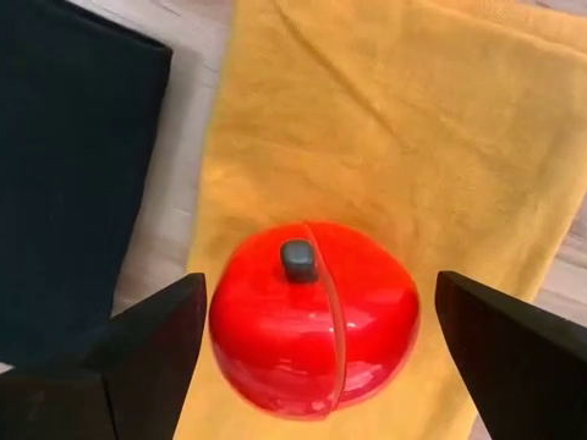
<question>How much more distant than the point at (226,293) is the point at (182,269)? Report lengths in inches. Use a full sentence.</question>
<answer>Behind the point at (226,293), at a greater camera distance, sits the point at (182,269), by 2.0 inches.</answer>
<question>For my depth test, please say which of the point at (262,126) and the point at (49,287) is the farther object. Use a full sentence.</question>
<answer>For the point at (262,126) versus the point at (49,287), the deeper object is the point at (49,287).</answer>
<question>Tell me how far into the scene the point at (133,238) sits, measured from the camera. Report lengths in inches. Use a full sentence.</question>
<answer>The point at (133,238) lies at roughly 5.8 inches from the camera.</answer>
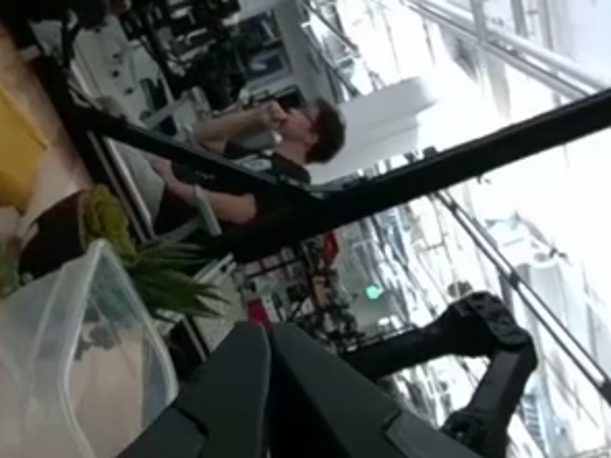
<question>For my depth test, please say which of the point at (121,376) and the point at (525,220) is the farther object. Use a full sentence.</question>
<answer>For the point at (121,376) versus the point at (525,220), the deeper object is the point at (525,220).</answer>
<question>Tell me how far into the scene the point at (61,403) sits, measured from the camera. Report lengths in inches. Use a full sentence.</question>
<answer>The point at (61,403) lies at roughly 11.2 inches from the camera.</answer>
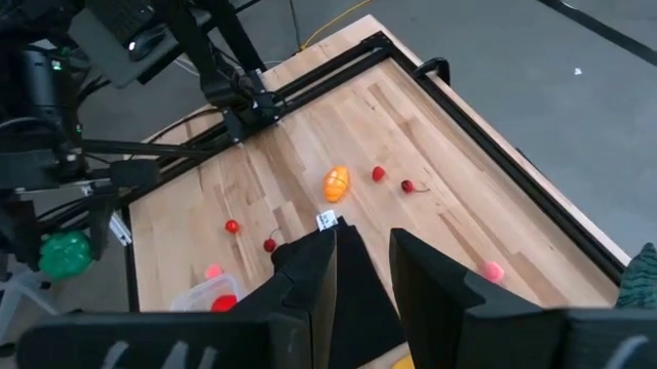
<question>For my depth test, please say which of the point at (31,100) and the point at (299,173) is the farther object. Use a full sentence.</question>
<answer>For the point at (31,100) versus the point at (299,173), the deeper object is the point at (299,173).</answer>
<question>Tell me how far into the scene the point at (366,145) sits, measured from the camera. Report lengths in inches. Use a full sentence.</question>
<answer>The point at (366,145) lies at roughly 27.2 inches from the camera.</answer>
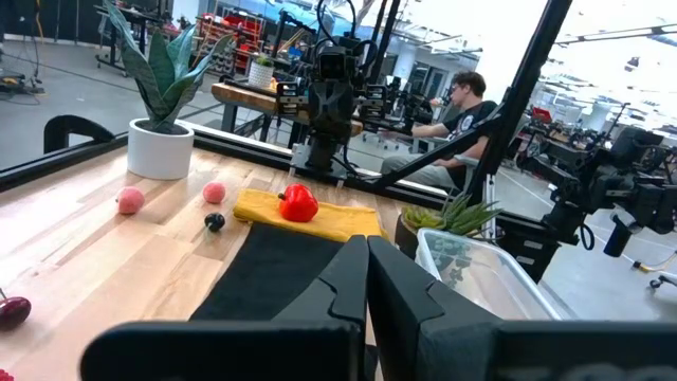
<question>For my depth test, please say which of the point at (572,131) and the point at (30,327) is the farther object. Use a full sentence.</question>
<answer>For the point at (572,131) versus the point at (30,327), the deeper object is the point at (572,131).</answer>
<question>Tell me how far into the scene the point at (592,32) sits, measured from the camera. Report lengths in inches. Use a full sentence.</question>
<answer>The point at (592,32) lies at roughly 151.4 inches from the camera.</answer>
